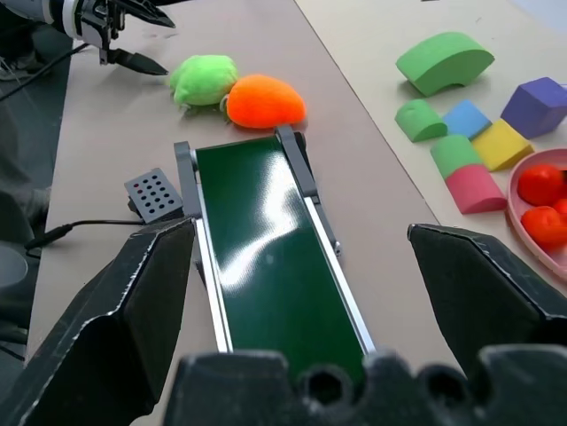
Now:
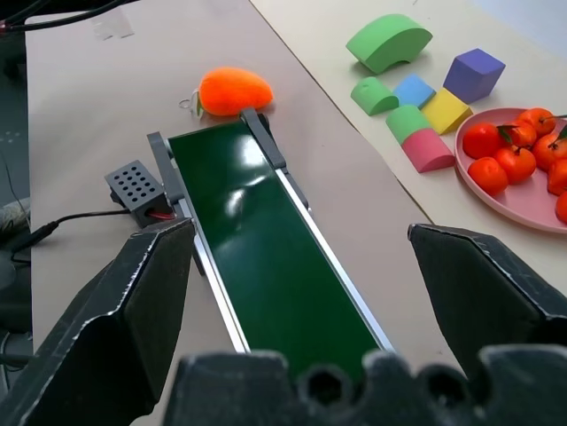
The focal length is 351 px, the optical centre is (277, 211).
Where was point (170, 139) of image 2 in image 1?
[197, 150]
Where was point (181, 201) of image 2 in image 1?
[198, 219]
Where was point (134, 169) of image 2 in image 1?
[154, 177]
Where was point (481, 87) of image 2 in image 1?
[546, 122]
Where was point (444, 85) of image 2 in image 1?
[502, 116]
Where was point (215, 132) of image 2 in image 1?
[246, 148]
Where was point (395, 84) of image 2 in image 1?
[446, 110]
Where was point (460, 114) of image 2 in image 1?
[518, 150]
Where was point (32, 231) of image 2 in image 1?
[46, 230]
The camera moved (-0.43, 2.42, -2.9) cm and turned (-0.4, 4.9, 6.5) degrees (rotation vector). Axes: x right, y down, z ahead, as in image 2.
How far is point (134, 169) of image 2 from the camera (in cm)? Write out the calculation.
Same point in image 1: (154, 177)
Lens distortion: small
Without the rotation = (154, 177) rotated by (0.4, -4.9, -6.5) degrees = (116, 190)
Shift in y = 190 - 169 = 21 px
Pixels from centre = 190 - 211 = -21 px
Depth = (focal length * move down - pixels from centre * move ahead) / shift = (351 * 2.42 - (-21) * (-2.9)) / 21 = (849.42 - 60.9) / 21 = 788.52 / 21 = 37.5 cm
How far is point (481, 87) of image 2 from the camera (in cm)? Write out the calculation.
Same point in image 1: (546, 122)
Lens distortion: too large to triangulate
Depth ≈ 47.4 cm
